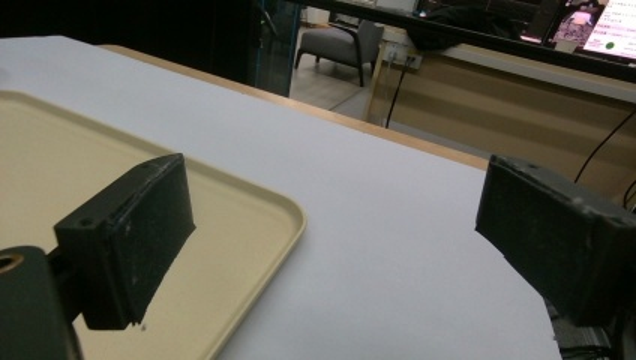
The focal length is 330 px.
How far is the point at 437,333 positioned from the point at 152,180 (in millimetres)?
194

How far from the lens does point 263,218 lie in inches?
10.35

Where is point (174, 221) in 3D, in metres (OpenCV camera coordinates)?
(-0.038, 0.011, 0.087)

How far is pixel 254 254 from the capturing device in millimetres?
229

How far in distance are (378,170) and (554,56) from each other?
3.550 ft

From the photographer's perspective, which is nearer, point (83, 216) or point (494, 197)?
point (83, 216)

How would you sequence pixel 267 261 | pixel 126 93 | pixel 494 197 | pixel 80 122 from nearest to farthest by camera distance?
pixel 494 197 < pixel 267 261 < pixel 80 122 < pixel 126 93

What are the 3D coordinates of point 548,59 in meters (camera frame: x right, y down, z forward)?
(0.776, -0.405, 1.087)

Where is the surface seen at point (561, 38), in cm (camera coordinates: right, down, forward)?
(109.7, -63.5, 145.2)

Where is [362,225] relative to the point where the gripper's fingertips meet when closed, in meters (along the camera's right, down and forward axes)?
(0.030, 0.033, 0.169)

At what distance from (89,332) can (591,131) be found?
5.246 ft

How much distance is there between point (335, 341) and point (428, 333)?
0.060 meters

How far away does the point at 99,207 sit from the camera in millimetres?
67

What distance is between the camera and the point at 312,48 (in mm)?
3193

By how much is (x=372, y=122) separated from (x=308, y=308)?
1.461m

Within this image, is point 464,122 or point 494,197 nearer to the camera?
point 494,197

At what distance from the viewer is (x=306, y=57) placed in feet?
12.158

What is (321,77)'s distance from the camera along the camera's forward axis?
330.9cm

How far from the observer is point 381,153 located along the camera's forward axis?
0.411m

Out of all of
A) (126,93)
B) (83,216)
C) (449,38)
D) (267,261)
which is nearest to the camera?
(83,216)

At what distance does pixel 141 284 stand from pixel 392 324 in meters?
0.170

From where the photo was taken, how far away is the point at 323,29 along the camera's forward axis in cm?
321.7

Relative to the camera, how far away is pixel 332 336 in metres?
0.189

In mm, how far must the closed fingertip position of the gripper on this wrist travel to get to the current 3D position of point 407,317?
135

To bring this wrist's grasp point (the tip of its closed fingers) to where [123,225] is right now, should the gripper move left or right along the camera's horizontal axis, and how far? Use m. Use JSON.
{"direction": "left", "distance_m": 0.048}

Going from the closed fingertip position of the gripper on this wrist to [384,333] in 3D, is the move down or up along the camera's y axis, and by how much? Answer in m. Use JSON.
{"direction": "down", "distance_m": 0.087}

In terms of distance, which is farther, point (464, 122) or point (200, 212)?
point (464, 122)
